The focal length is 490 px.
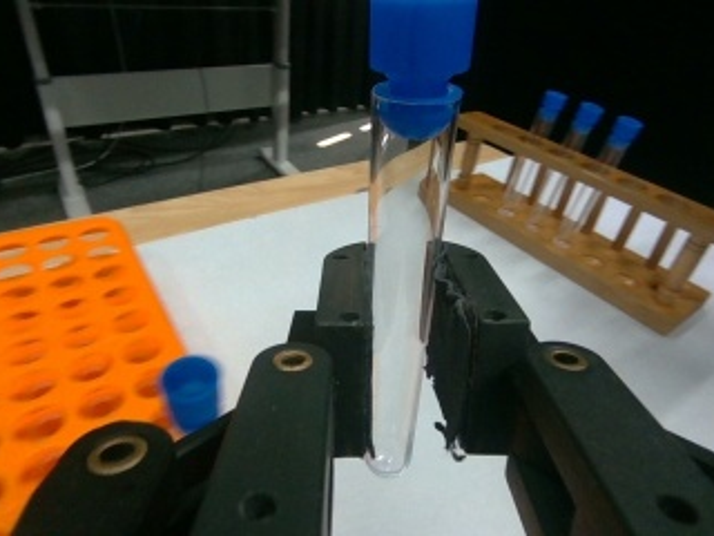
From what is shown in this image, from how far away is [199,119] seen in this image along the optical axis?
2170 millimetres

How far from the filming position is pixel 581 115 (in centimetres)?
37.1

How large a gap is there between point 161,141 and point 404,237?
2.185 meters

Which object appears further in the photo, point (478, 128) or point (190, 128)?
point (190, 128)

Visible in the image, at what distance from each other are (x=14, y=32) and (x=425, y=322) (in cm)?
212.3

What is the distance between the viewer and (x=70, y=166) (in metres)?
1.508

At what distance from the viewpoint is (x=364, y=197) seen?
47.9cm

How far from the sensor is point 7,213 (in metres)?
1.510

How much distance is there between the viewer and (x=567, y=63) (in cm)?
112.0

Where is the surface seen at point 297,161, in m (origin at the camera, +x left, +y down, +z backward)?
(0.249, -0.446, -2.043)

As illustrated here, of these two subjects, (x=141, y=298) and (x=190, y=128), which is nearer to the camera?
(x=141, y=298)

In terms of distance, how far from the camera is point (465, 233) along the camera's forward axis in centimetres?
44.3

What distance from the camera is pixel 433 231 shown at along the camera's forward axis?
0.249 feet

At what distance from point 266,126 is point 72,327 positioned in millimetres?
2196

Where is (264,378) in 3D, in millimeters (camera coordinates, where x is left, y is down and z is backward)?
(13, 15, -67)

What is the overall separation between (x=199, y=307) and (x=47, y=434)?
0.143 m

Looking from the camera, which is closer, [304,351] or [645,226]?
[304,351]
